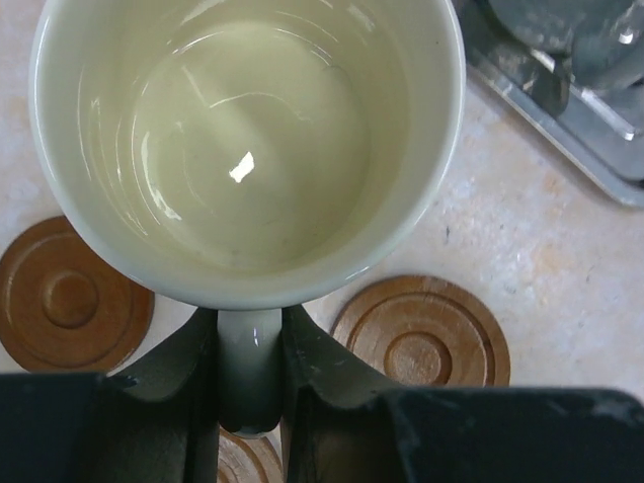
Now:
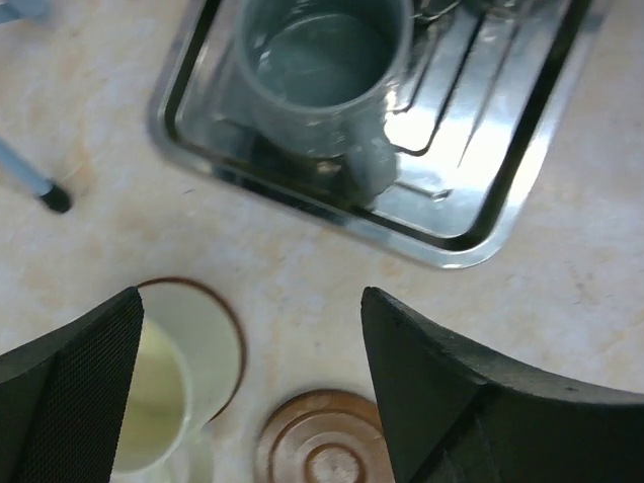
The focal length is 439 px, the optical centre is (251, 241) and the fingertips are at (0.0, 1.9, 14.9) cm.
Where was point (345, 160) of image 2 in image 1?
[573, 51]
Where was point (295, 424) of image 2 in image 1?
[396, 300]
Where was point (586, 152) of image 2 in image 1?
out of view
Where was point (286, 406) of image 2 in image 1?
[391, 281]
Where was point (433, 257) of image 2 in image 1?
[615, 189]
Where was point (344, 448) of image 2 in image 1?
[434, 339]
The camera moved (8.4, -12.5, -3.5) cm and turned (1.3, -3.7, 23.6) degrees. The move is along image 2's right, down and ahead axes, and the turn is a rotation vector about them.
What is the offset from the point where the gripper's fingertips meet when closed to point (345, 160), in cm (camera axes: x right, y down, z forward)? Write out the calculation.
Match in image 1: (573, 51)
Lens distortion: small
Corrected for the turn = (573, 51) rotated by (-1.3, 3.7, -23.6) degrees = (507, -67)
Parallax in y = -67 - 160 = -227 px
Pixels from centre = -67 - 241 = -308 px
Depth = (focal length * move down - pixels from centre * move ahead) / parallax = (439 * (-12.5) - (-308) * (-3.5)) / (-227) = (-5487.5 - 1078) / (-227) = -6565.5 / (-227) = 28.9 cm
Right of the camera = (x - centre x) * depth / focal length = (345 - 251) * 28.9 / 439 = 6.2 cm
Down from the camera = (y - centre y) * depth / focal length = (160 - 241) * 28.9 / 439 = -5.3 cm
Offset = (right, down, depth) - fingertips = (6.2, -5.3, 28.9) - (0.0, 1.9, 14.9) = (6.2, -7.2, 14.0) cm
Would closing now pinch that exact spot? no
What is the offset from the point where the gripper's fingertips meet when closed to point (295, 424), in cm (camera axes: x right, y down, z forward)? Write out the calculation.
Match in image 1: (396, 300)
Lens distortion: small
Corrected for the turn = (396, 300) rotated by (-1.3, 3.7, -23.6) degrees = (442, 241)
Parallax in y = 241 - 424 = -183 px
Pixels from centre = 241 - 241 = 0 px
Depth = (focal length * move down - pixels from centre * move ahead) / parallax = (439 * (-12.5) - 0 * (-3.5)) / (-183) = (-5487.5 - 0) / (-183) = -5487.5 / (-183) = 30.0 cm
Right of the camera = (x - centre x) * depth / focal length = (295 - 251) * 30.0 / 439 = 3.0 cm
Down from the camera = (y - centre y) * depth / focal length = (424 - 241) * 30.0 / 439 = 12.5 cm
Offset = (right, down, depth) - fingertips = (3.0, 12.5, 30.0) - (0.0, 1.9, 14.9) = (3.0, 10.6, 15.1) cm
Would closing now pinch that exact spot? no
